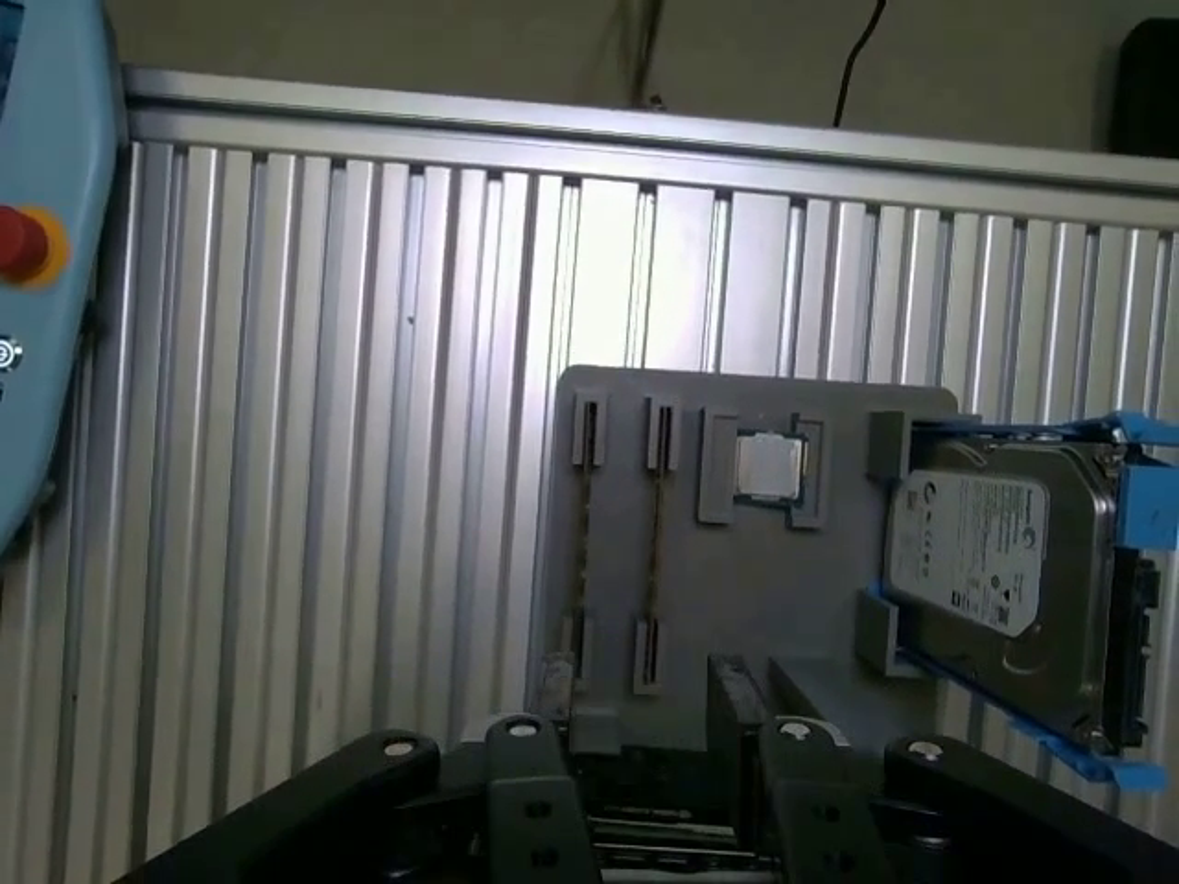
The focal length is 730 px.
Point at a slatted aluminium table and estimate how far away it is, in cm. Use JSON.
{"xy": [334, 463], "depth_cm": 37.1}
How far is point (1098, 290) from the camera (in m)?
0.38
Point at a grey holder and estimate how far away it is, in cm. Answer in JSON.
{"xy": [774, 590], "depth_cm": 37.2}
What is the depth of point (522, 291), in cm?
37.1
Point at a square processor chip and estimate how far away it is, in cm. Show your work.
Pixel: (769, 466)
Edges: (765, 501), (771, 431)
Size in pixels = sqrt((771 - 765)**2 + (501 - 431)**2) = 70 px
Physical size ~ 3.5 cm
Distance from the camera = focal length * physical size / size in pixels = 730 * 3.5 / 70 = 36.5 cm
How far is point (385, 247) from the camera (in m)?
0.37
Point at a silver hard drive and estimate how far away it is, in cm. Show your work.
Pixel: (995, 562)
Edges: (1012, 709), (1030, 439)
Size in pixels = sqrt((1030 - 1012)**2 + (709 - 439)**2) = 271 px
Physical size ~ 10.0 cm
Distance from the camera = focal length * physical size / size in pixels = 730 * 10.0 / 271 = 26.9 cm
